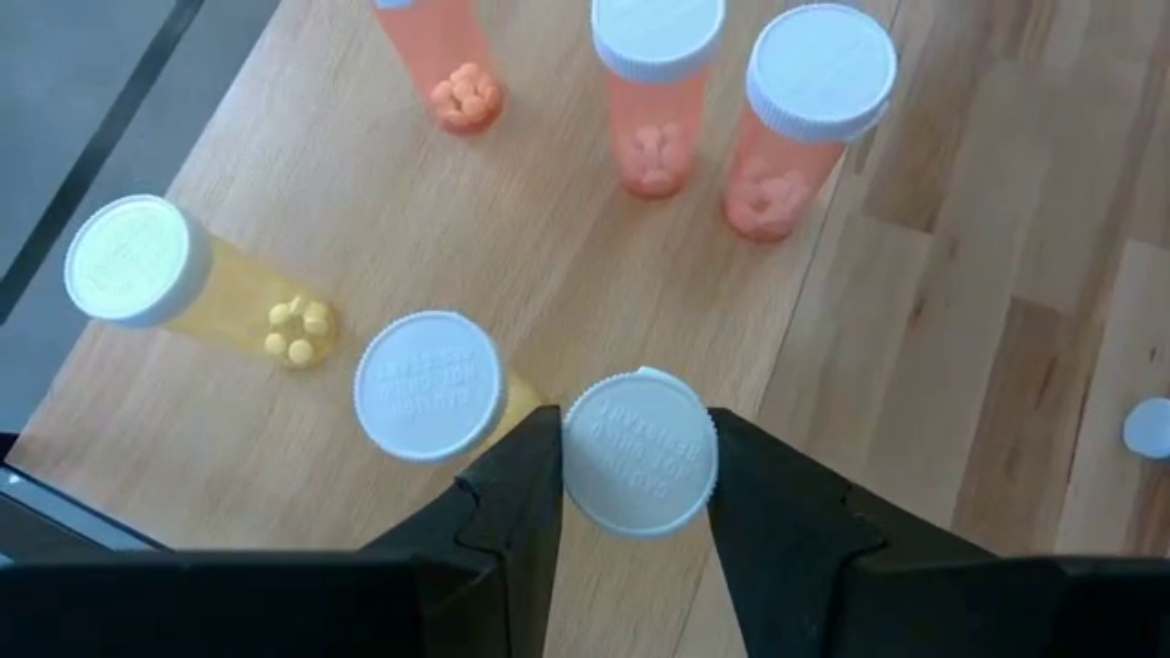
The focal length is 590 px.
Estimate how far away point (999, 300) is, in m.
0.295
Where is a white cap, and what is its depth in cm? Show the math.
Position in the image: (640, 428)
Edge pixels: (640, 370), (640, 536)
Size in the image = 536 - 370 = 166 px
True size ~ 2.6 cm
Depth = focal length * true size / size in the image = 590 * 2.6 / 166 = 9.2 cm
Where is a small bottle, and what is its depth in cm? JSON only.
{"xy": [156, 275], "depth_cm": 11.3}
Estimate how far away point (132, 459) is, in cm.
16.7
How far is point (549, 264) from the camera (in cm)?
16.7
